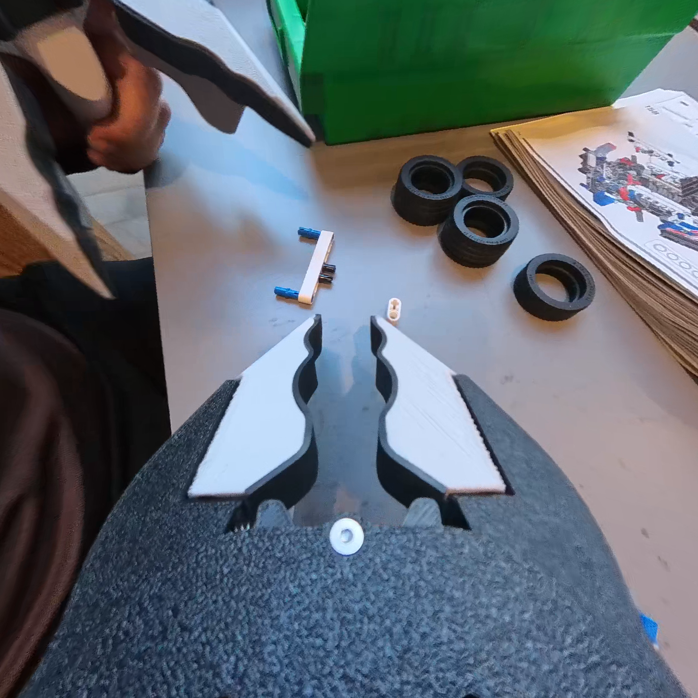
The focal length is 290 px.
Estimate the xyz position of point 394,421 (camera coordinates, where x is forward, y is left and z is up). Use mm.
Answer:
(80, -13, -20)

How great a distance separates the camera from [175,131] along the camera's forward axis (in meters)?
0.233

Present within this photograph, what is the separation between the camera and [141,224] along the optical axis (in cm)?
102.7

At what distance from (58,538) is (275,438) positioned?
20.5 cm

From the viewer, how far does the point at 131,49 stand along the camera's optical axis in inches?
5.58

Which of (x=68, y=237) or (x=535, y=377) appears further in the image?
(x=535, y=377)

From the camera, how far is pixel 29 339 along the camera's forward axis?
0.769 feet

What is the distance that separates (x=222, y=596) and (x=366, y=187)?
239 millimetres

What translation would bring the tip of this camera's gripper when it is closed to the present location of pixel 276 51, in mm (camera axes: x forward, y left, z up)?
(125, 68, 268)

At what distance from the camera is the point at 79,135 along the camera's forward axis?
0.172m

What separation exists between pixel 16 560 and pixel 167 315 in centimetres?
15.1

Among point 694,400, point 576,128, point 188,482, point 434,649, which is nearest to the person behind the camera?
point 434,649

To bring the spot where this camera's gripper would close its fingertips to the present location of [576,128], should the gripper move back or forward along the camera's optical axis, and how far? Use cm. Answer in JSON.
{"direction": "forward", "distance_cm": 8.0}

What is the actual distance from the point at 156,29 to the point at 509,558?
0.217m

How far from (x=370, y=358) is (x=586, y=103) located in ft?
0.998

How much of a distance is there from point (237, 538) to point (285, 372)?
53mm

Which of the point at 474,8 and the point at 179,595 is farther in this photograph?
the point at 474,8

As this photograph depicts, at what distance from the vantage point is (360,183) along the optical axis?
0.725 ft

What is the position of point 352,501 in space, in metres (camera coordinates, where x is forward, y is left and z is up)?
(0.143, -0.002, -0.075)

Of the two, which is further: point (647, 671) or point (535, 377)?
point (535, 377)

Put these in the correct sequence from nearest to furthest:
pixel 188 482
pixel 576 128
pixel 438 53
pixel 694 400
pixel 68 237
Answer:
pixel 188 482 < pixel 68 237 < pixel 694 400 < pixel 438 53 < pixel 576 128

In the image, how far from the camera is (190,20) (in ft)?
0.421

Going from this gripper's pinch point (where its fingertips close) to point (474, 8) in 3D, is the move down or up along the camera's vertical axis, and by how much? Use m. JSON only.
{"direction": "up", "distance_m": 0.186}

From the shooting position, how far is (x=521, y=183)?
0.227 m

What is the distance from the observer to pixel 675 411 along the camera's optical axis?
0.543 feet

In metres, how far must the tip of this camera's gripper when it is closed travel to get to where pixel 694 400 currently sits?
0.204

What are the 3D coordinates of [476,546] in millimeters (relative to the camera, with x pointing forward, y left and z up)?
(51, -22, -34)
